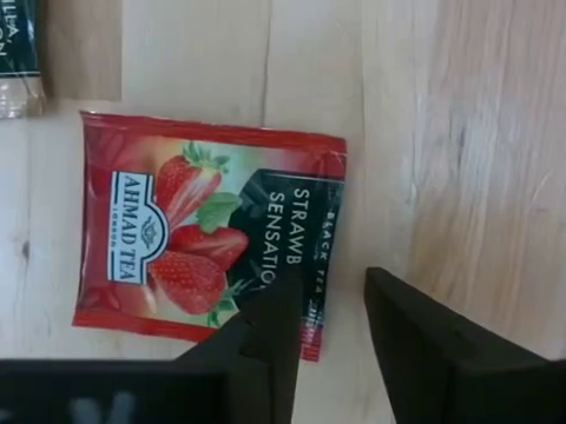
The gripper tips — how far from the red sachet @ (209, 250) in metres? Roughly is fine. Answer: 0.04 meters
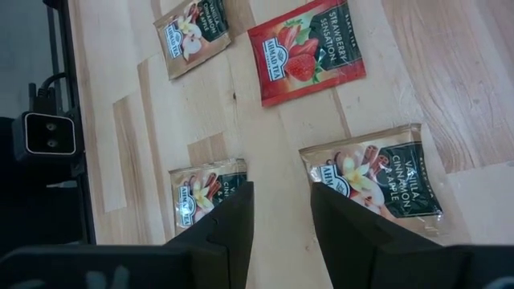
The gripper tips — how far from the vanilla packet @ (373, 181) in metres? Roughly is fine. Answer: 0.08 meters
